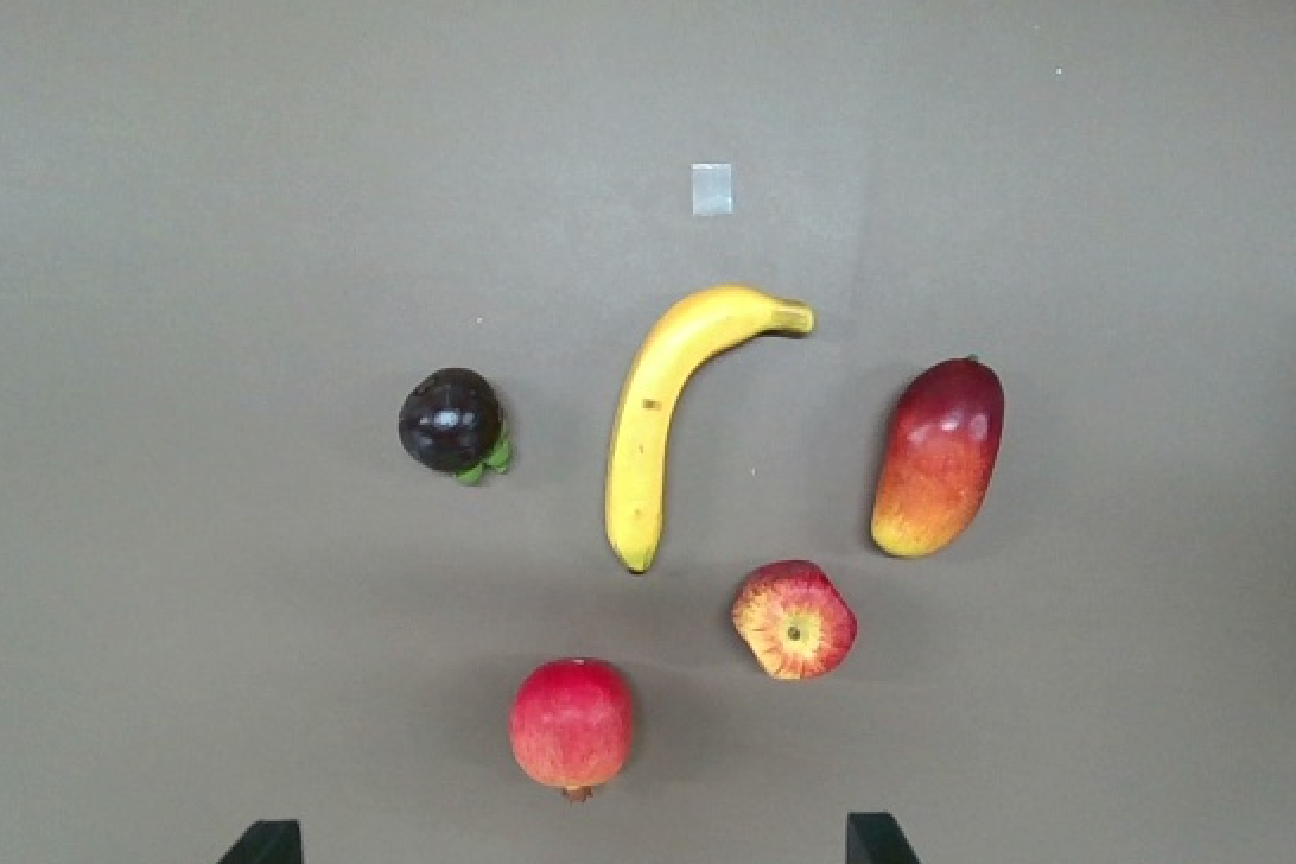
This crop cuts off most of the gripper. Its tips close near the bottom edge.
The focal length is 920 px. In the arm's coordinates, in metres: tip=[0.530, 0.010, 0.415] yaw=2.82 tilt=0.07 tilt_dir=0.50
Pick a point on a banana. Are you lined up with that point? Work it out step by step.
Banana: pixel (661, 414)
Going straight down, the gripper lands at: (653, 501)
Error right in the image ≈ 0.006 m
Error up in the image ≈ 0.052 m
Image right, in the arm's axes = (cos(yaw), sin(yaw)) = (cos(2.82), sin(2.82)) = (-0.949, 0.316)
Image up, in the arm's axes = (-sin(yaw), cos(yaw)) = (-0.316, -0.949)
Move = error right * image right + error up * image up = 0.006 * (-0.949, 0.316) + 0.052 * (-0.316, -0.949) = (-0.022, -0.047) m
New position = tip + move = (0.530, 0.010) + (-0.022, -0.047) = (0.508, -0.037) m
Distance to move = sqrt((-0.022)^2 + (-0.047)^2) = 0.052 m
Lined up (within 0.02 m)? 0.052 >= 0.02, so no
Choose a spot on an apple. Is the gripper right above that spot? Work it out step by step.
Apple: pixel (796, 618)
Going straight down, the gripper lands at: (653, 501)
Error right in the image ≈ 0.082 m
Error up in the image ≈ -0.065 m
Image right, in the arm's axes = (cos(yaw), sin(yaw)) = (cos(2.82), sin(2.82)) = (-0.949, 0.316)
Image up, in the arm's axes = (-sin(yaw), cos(yaw)) = (-0.316, -0.949)
Move = error right * image right + error up * image up = 0.082 * (-0.949, 0.316) + (-0.065) * (-0.316, -0.949) = (-0.057, 0.088) m
New position = tip + move = (0.530, 0.010) + (-0.057, 0.088) = (0.473, 0.098) m
Distance to move = sqrt((-0.057)^2 + 0.088^2) = 0.105 m
Lined up (within 0.02 m)? 0.105 >= 0.02, so no
